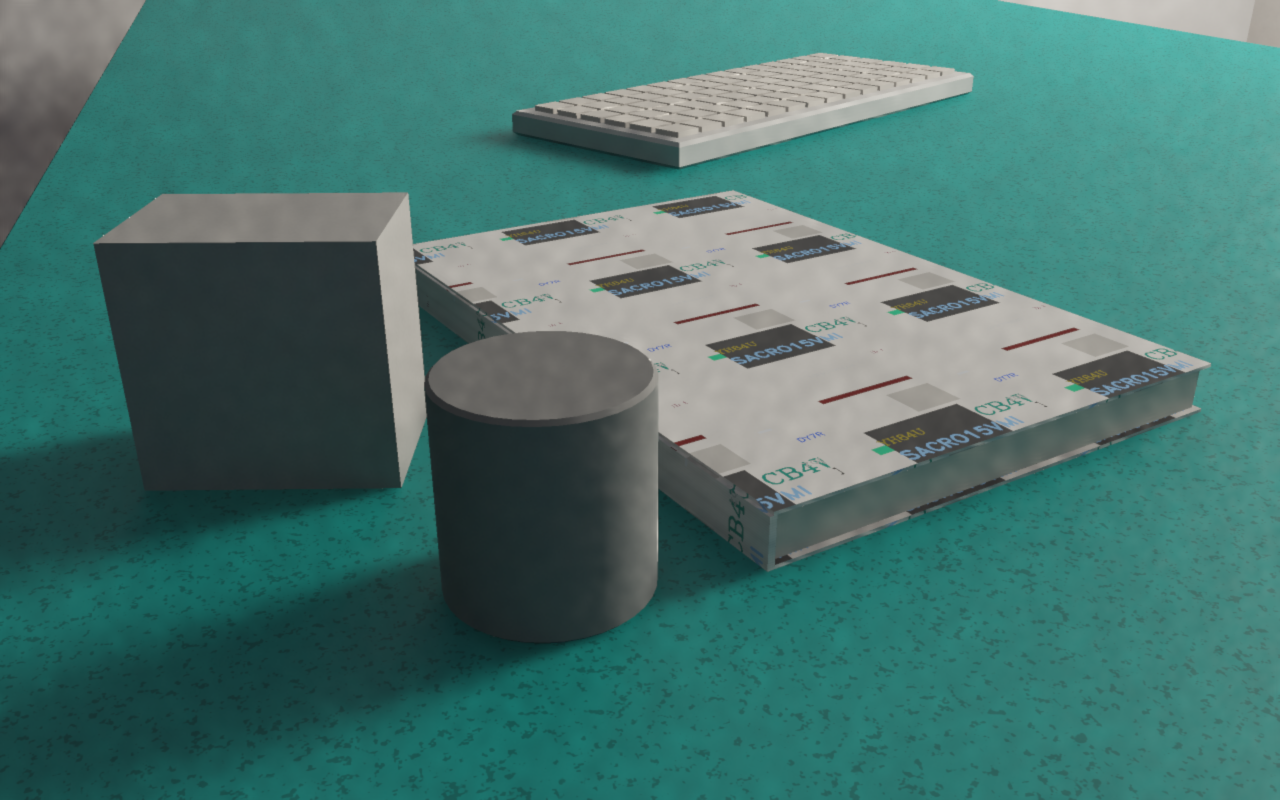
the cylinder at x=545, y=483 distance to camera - 8 inches
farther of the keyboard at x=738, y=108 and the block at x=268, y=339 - the keyboard
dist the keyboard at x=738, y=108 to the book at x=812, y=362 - 15 inches
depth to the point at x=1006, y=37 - 42 inches
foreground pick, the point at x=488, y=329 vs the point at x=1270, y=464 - the point at x=1270, y=464
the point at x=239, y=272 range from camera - 10 inches
